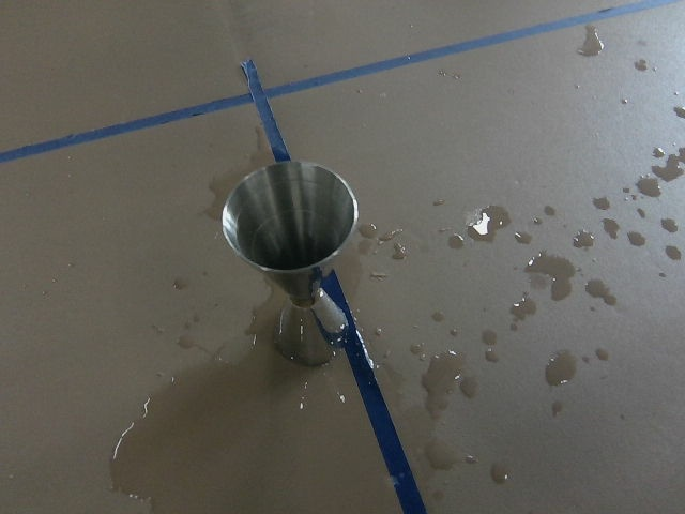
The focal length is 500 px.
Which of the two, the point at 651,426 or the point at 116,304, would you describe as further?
the point at 116,304

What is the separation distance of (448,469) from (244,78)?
0.302m

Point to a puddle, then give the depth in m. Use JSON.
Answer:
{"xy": [236, 428], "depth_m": 0.251}

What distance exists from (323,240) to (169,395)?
0.412ft

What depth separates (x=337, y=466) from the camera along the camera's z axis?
0.242 m

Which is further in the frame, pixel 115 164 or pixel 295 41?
pixel 295 41

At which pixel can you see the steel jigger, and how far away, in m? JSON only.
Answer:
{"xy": [290, 248], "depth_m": 0.214}

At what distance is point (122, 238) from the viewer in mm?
307

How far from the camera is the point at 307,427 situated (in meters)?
0.251

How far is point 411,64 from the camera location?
1.260ft

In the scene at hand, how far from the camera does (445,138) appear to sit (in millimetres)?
347

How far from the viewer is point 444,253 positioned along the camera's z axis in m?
0.301

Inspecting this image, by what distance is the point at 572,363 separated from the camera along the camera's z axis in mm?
267

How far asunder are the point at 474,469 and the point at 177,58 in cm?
35.5

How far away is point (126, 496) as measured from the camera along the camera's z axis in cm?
23.6

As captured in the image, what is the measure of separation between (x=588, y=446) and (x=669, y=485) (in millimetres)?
40

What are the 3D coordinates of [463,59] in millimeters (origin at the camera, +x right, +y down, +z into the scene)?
(94, -156, 387)

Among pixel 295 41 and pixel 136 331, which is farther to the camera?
pixel 295 41

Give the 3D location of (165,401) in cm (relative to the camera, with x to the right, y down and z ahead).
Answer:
(-9.2, 7.3, 25.8)
